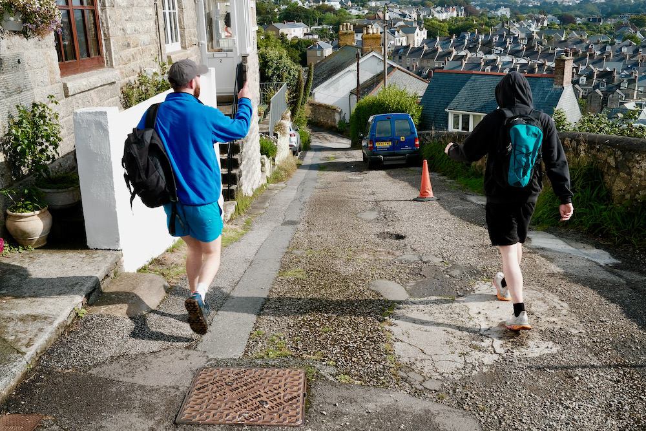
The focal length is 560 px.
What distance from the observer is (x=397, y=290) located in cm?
470

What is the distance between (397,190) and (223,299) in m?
7.40

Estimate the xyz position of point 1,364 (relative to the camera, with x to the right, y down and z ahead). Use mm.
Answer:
(-1766, 820, 3074)

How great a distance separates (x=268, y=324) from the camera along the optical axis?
399 cm

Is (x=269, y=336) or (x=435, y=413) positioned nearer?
(x=435, y=413)

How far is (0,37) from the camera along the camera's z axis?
4.57 m

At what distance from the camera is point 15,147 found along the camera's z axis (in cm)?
471

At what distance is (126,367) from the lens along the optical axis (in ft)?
11.0

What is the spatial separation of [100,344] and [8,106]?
2.41m

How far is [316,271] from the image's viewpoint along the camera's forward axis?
16.9ft

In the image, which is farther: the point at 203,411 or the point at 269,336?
the point at 269,336

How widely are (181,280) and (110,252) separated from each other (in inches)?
25.3

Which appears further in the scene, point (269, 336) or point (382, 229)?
point (382, 229)

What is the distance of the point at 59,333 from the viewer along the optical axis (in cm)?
361

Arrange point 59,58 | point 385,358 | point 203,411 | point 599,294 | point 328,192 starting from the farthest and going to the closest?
point 328,192
point 59,58
point 599,294
point 385,358
point 203,411

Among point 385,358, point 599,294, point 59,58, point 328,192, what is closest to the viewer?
point 385,358

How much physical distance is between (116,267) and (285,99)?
1914 centimetres

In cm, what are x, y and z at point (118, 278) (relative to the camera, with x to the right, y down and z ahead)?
(-164, 51, 450)

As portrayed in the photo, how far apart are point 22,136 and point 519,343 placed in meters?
4.23

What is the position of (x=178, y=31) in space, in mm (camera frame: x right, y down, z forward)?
(-2659, -3379, 10305)

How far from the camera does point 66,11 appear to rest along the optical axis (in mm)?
6090

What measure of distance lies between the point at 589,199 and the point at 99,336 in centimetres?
561

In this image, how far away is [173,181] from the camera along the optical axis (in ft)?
11.6
